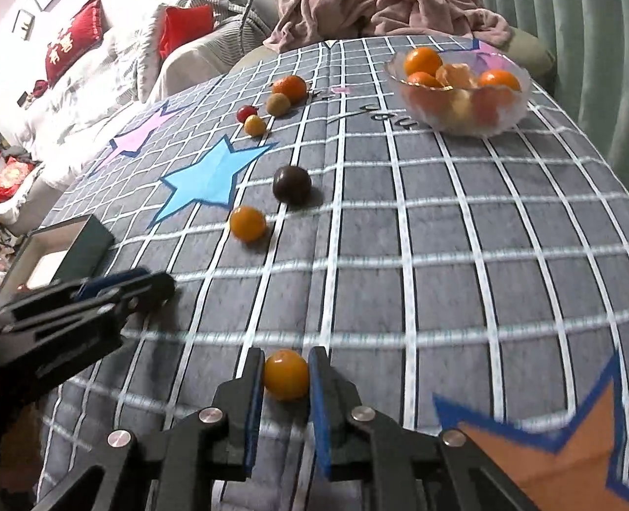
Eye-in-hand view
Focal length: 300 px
the surface at 82,179 z distance from camera	42 centimetres
d(the surface at 365,83, the surface at 130,85)	166 centimetres
the surface at 259,25 distance from lens	112 centimetres
